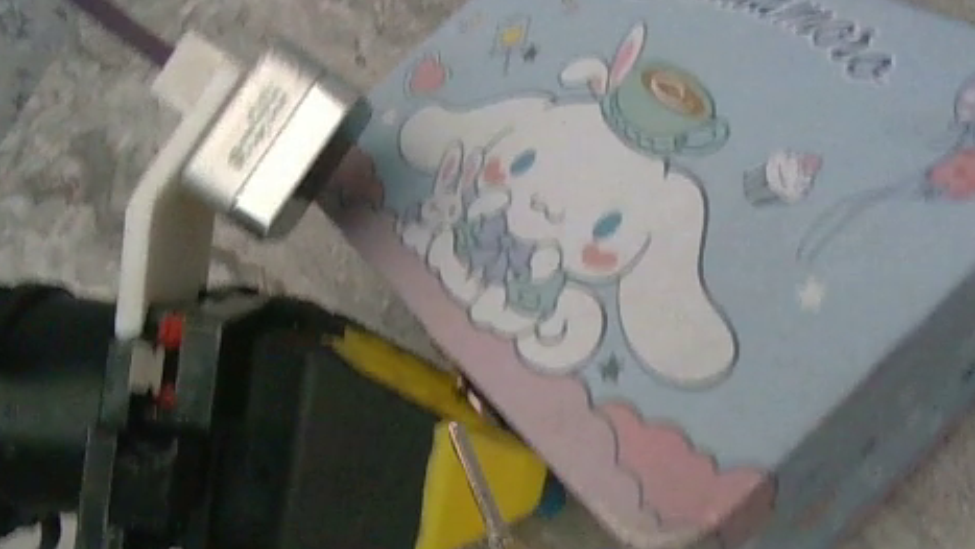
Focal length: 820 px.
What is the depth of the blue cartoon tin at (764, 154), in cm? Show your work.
Physical span: about 13.1 cm
Opposite edges: (507, 419), (909, 6)
Span in the image = sqrt((909 - 507)^2 + (419 - 6)^2) = 576 px
Distance = focal length * physical span / span in the image = 820 * 13.1 / 576 = 18.6 cm
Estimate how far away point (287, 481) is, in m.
0.187
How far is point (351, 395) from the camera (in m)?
0.187
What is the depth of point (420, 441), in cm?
19.1
